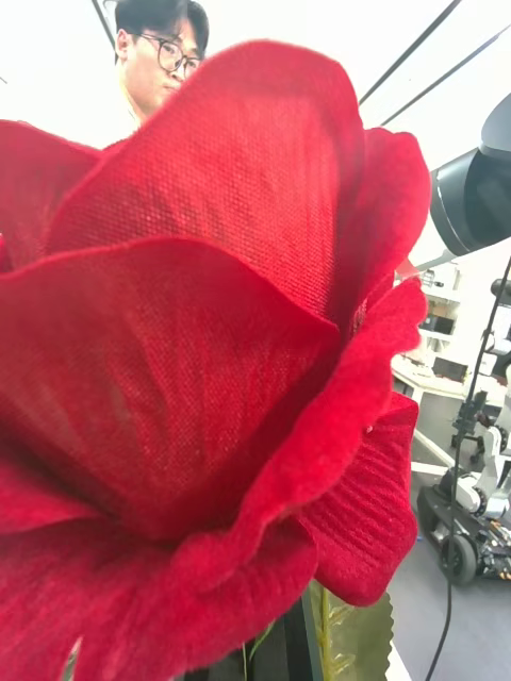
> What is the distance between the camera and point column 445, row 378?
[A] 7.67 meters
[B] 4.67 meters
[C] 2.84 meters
C
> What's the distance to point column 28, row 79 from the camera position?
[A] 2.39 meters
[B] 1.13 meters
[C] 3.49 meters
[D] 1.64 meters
C
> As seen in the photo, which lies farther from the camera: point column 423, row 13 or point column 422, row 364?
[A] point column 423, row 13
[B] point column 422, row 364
B
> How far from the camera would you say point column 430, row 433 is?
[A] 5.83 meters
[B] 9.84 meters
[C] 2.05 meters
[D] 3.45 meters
D
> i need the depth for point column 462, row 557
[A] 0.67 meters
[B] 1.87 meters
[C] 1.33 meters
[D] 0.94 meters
B
